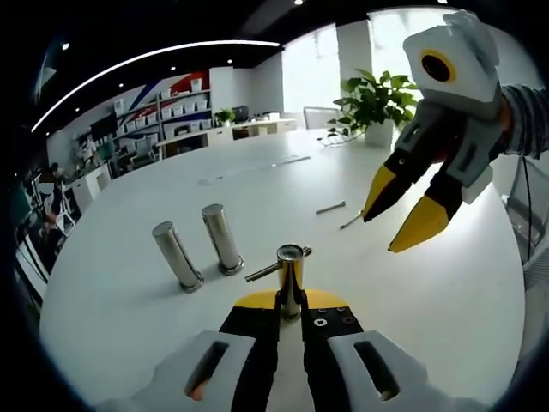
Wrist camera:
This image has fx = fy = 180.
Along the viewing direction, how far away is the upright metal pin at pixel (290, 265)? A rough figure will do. It's about 89 millimeters away.
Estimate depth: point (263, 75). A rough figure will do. Depth: 4113 millimeters.
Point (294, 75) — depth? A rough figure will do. It's roughly 3285 millimeters from the lens.
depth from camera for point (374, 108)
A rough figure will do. It's about 585 millimeters away.
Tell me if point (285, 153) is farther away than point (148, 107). No.
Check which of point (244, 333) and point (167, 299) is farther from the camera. Point (167, 299).
